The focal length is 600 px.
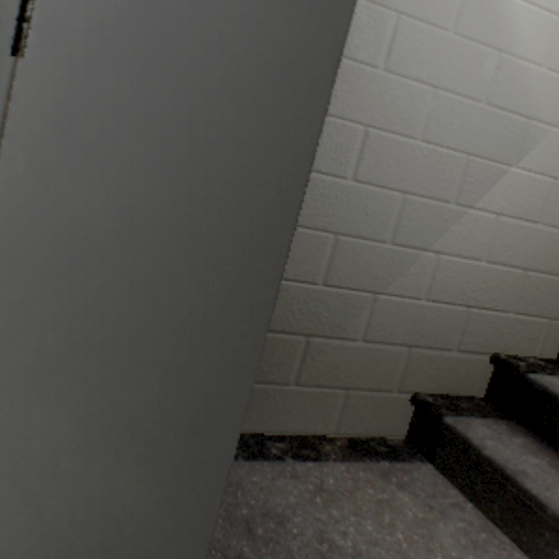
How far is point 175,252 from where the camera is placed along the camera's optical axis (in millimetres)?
752

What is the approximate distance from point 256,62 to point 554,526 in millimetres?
1511

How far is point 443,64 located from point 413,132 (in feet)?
0.73

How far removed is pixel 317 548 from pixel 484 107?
137 cm

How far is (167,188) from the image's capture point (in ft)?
2.38

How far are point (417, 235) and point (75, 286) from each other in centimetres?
141

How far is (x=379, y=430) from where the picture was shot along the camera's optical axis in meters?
2.16

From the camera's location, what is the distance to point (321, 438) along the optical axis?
205cm

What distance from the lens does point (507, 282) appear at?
2.18 meters

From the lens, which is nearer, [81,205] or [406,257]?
[81,205]

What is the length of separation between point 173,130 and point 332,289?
124 cm

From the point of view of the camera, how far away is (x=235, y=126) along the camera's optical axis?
72cm

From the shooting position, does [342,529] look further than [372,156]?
No

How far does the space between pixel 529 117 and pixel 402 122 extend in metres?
0.50

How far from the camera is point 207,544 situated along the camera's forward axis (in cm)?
89

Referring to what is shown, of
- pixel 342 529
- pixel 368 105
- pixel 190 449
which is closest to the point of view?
pixel 190 449

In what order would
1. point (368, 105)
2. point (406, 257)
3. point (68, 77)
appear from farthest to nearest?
point (406, 257)
point (368, 105)
point (68, 77)

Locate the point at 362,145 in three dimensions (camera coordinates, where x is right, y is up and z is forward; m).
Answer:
(0.24, 0.41, 1.77)

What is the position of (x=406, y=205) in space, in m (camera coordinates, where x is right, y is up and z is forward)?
(0.39, 0.24, 1.90)

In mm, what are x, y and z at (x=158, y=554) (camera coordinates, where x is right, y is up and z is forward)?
(-171, -374, 876)

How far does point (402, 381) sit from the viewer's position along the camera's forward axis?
2.13m

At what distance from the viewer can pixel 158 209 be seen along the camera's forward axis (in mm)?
730

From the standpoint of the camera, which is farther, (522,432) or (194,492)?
(522,432)
